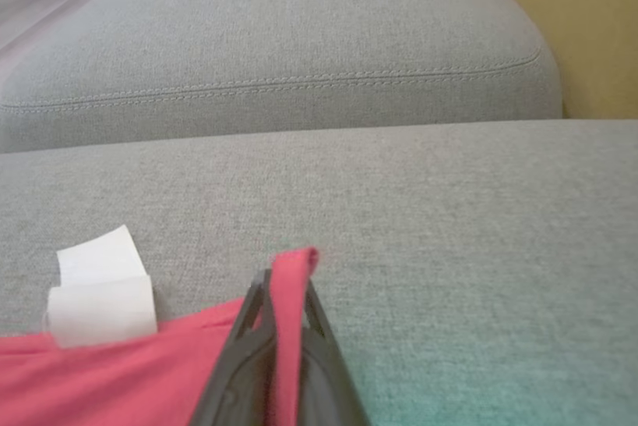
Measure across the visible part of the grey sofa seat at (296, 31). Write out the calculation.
Actual span ≈ 47.7 cm
Edges: (36, 48), (526, 17)
Span in pixels = √((526 - 36)² + (48 - 17)²) = 491 px
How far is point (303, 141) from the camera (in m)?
0.186
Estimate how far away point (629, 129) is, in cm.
18.1
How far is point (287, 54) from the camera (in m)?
0.317
